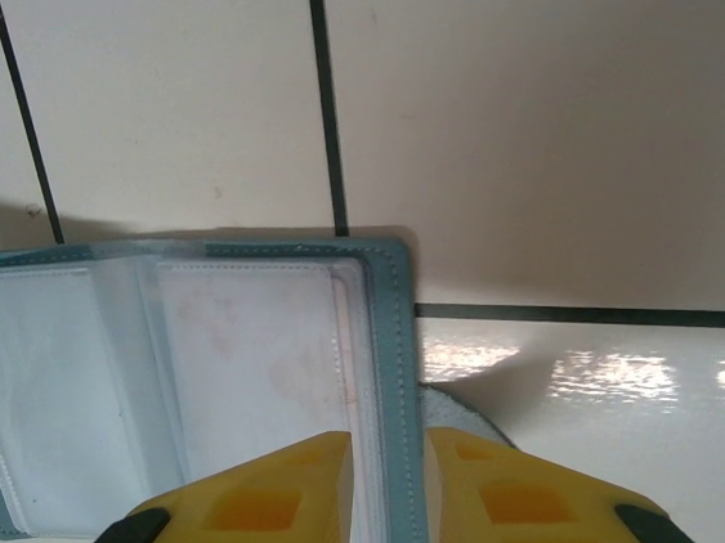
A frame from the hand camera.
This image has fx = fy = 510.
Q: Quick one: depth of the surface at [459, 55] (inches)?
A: 4.3in.
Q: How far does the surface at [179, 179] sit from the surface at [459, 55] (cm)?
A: 8.3cm
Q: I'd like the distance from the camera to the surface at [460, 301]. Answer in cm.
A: Maybe 12.6cm.
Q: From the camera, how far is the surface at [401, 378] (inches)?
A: Roughly 5.2in from the viewpoint.
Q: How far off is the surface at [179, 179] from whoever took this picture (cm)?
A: 14.4cm from the camera.
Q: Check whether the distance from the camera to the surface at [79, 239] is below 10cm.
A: no
